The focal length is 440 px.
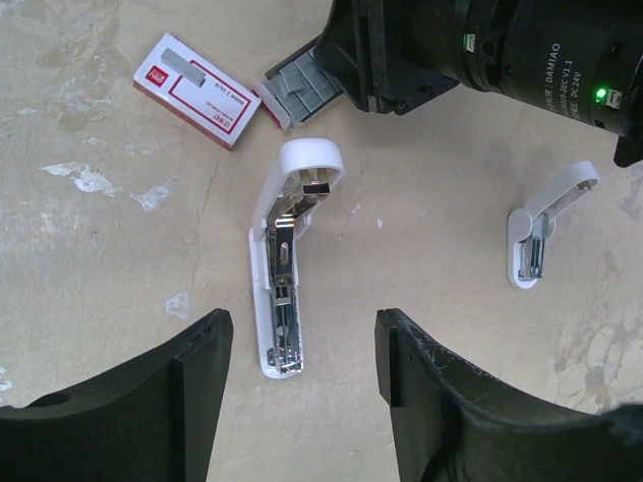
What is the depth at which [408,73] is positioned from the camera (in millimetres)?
216

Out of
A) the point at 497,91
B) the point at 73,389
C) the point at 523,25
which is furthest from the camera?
the point at 497,91

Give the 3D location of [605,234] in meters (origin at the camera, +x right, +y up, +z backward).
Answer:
(0.267, 0.006, -0.400)

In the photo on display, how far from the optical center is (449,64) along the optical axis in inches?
7.37

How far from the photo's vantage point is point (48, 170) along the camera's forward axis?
25.6 centimetres

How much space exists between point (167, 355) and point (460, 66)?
16.0cm

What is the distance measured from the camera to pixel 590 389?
39.2 cm

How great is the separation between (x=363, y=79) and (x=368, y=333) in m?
0.177

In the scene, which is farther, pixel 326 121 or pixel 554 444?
pixel 326 121

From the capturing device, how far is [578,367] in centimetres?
38.7

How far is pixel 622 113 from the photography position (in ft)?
0.461

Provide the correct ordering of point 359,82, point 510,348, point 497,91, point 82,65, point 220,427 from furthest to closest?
point 510,348, point 220,427, point 82,65, point 359,82, point 497,91

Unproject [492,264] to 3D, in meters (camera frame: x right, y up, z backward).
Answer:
(0.142, -0.020, -0.358)

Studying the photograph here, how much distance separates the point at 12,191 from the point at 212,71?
0.438 feet

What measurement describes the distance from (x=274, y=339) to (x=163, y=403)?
19.7cm

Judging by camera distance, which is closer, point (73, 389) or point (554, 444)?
point (554, 444)

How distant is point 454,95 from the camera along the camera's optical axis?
0.347m

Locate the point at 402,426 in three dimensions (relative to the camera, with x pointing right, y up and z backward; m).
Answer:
(0.021, -0.048, -0.112)

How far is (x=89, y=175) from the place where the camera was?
0.262 meters

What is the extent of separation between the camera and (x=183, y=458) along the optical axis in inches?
3.81

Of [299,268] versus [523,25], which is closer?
[523,25]

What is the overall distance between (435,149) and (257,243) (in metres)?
0.162

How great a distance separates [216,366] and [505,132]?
32.7cm
